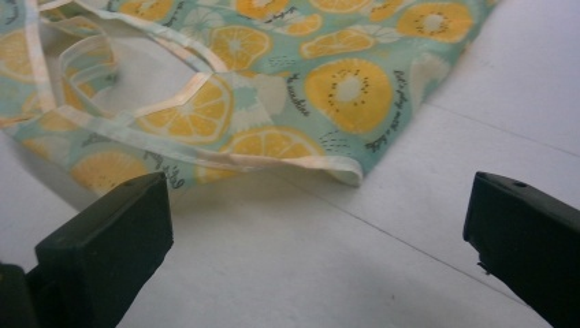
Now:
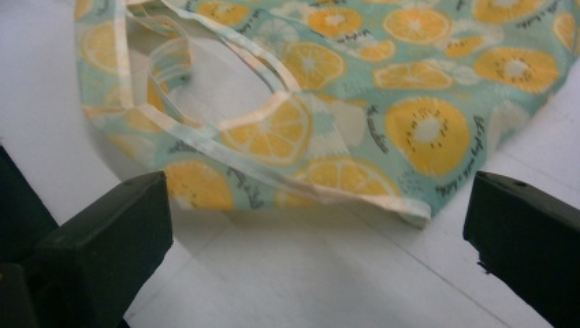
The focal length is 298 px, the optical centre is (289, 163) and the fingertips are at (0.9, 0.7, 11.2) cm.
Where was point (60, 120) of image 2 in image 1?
out of view
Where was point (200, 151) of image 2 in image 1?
[114, 139]
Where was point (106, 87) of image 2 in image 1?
[23, 96]
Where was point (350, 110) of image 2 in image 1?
[272, 81]
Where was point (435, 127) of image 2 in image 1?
[356, 86]
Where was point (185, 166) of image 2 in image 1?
[101, 157]
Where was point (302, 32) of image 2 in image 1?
[228, 16]
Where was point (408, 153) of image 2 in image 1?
[330, 114]
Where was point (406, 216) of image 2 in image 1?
[337, 175]
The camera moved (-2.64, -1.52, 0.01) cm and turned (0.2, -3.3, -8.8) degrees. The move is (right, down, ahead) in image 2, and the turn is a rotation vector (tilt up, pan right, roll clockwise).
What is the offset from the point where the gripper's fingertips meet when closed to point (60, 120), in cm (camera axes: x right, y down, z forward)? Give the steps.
In image 1: out of view, so can't triangulate
Depth ~ 20.0 cm
Right of the camera = (x - centre x) * depth / focal length = (60 - 289) * 20.0 / 298 = -15.4 cm
Down from the camera = (y - centre y) * depth / focal length = (120 - 163) * 20.0 / 298 = -2.9 cm
From the fingertips = (right, down, depth) - fingertips = (-15.4, -2.9, 20.0) - (0.9, 0.7, 11.2) = (-16.3, -3.6, 8.8) cm
If I closed now, would that point be between the fingertips? no
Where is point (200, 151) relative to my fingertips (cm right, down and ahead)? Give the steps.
In image 1: (114, 139)
Lens distortion: small
With the camera's turn undone = (114, 139) rotated by (-0.2, 3.3, 8.8) degrees = (142, 116)
Shift in x = 142 - 200 = -58 px
Pixels from centre = 142 - 289 = -147 px
Depth = (focal length * move right - pixels from centre * move ahead) / shift = (298 * (-2.64) - (-147) * 0.01) / (-58) = (-786.72 - (-1.47)) / (-58) = -785.25 / (-58) = 13.5 cm
Right of the camera = (x - centre x) * depth / focal length = (200 - 289) * 13.5 / 298 = -4.0 cm
Down from the camera = (y - centre y) * depth / focal length = (151 - 163) * 13.5 / 298 = -0.5 cm
From the fingertips = (right, down, depth) - fingertips = (-4.0, -0.5, 13.5) - (0.9, 0.7, 11.2) = (-4.9, -1.2, 2.3) cm
If I closed now, would that point be between the fingertips? no
